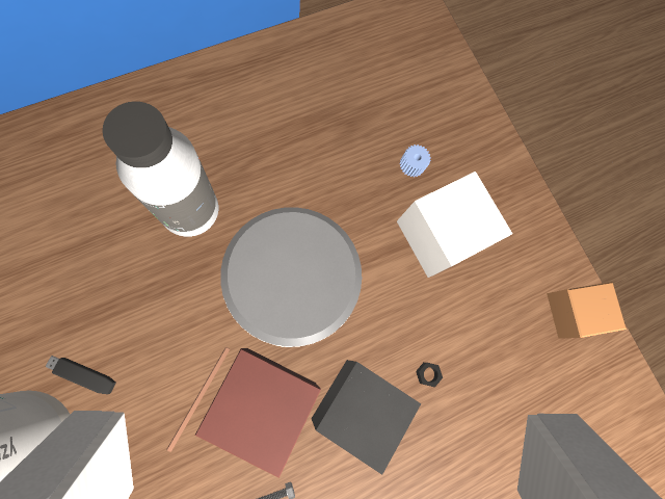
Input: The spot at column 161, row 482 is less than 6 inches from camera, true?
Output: No.
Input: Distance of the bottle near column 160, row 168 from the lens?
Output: 9.3 inches.
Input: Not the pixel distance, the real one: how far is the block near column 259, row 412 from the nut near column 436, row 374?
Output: 5.4 inches.
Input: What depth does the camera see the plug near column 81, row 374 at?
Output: 12.0 inches.
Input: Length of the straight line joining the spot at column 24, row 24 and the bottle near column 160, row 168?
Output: 22.2 inches.
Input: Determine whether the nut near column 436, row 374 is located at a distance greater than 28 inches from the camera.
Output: No.
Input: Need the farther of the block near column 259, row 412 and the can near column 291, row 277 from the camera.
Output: The block.
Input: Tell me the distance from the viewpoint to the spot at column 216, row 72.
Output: 14.6 inches.
